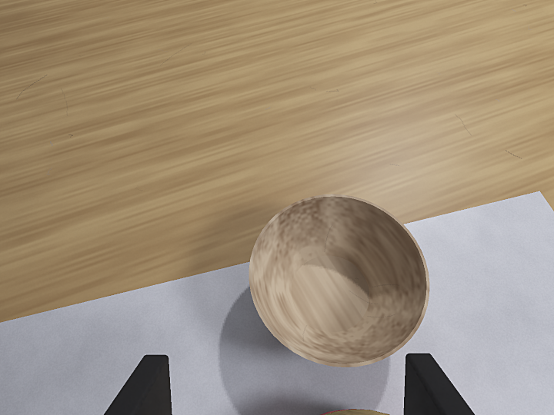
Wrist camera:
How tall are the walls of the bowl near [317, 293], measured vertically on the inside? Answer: 34 millimeters
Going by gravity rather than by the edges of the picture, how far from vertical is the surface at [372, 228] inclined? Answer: 27 degrees
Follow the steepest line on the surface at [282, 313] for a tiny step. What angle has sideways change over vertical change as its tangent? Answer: 33 degrees
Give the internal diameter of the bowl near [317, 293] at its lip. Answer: 81 millimeters
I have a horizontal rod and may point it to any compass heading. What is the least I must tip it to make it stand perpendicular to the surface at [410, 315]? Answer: 23 degrees
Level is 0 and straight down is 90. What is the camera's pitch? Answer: 61 degrees
